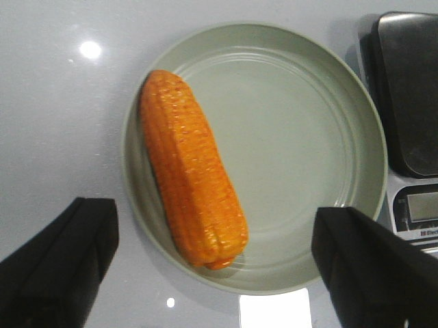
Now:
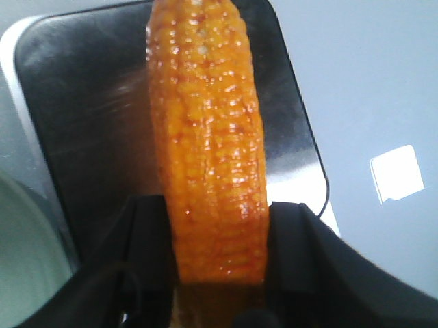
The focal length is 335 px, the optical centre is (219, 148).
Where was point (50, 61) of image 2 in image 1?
[389, 33]
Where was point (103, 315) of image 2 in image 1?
on the gripper
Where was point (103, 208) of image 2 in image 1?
[407, 115]
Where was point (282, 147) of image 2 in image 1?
out of view
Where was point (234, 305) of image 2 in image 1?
out of view
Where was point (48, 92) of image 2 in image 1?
[387, 48]
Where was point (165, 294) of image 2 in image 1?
on the gripper
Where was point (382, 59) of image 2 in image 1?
out of view
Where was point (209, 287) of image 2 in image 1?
out of view
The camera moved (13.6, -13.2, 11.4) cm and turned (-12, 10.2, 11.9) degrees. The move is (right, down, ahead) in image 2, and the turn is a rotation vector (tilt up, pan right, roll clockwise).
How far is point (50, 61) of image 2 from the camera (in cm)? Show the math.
Match in image 1: (389, 33)
Lens distortion: small
Corrected for the turn = (389, 33) rotated by (12, -10.2, -11.9) degrees = (299, -70)
Parallax in x = 299 - 50 = 249 px
Pixels from centre = 299 - 219 = 80 px
Depth = (focal length × move right - pixels from centre × move ahead) / parallax = (335 × 13.6 - 80 × 11.4) / 249 = (4556 - 912) / 249 = 3644 / 249 = 14.6 cm
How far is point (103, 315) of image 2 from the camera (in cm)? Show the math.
Match in image 1: it moves with the camera, so can't triangulate
Depth ≈ 7.3 cm
